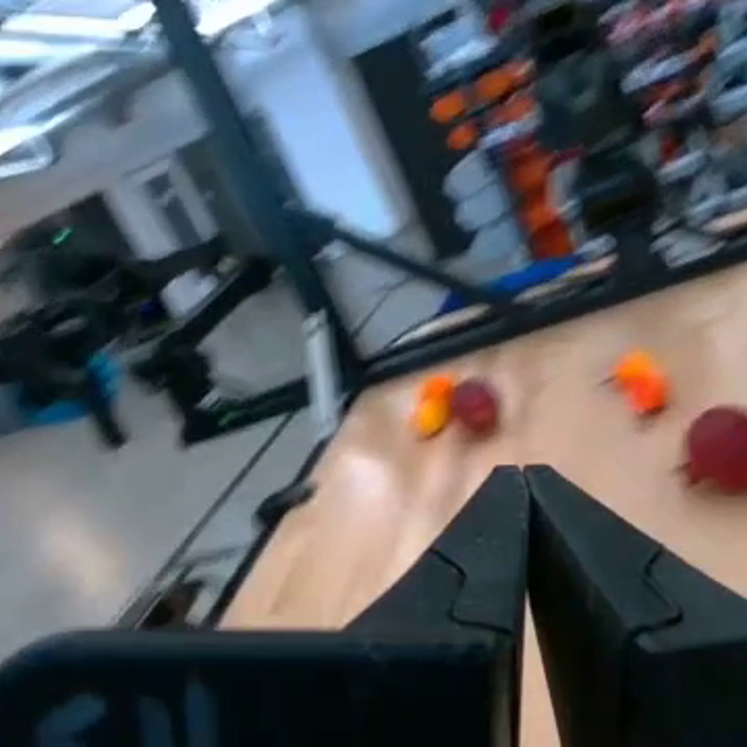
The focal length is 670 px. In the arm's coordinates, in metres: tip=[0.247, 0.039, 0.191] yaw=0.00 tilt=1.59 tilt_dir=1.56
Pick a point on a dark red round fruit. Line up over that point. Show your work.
Dark red round fruit: at (725, 436)
Going straight down, the gripper lands: below the picture
Error right in the picture ≈ 0.091 m
Error up in the picture ≈ 0.250 m
Picture right, in the arm's axes = (cos(yaw), sin(yaw)) = (cos(0.00), sin(0.00)) = (1.000, 0.000)
Picture up, in the arm's axes = (-sin(yaw), cos(yaw)) = (0.000, 1.000)
Move = error right × picture right + error up × picture up = 0.091 × (1.000, 0.000) + 0.250 × (0.000, 1.000) = (0.091, 0.250) m
Goal = tip + move = (0.247, 0.039) + (0.091, 0.250) = (0.338, 0.289) m
Distance to move = √(0.091² + 0.250²) = 0.266 m
Already lined up (within 0.02 m)? 0.266 ≥ 0.02, so no
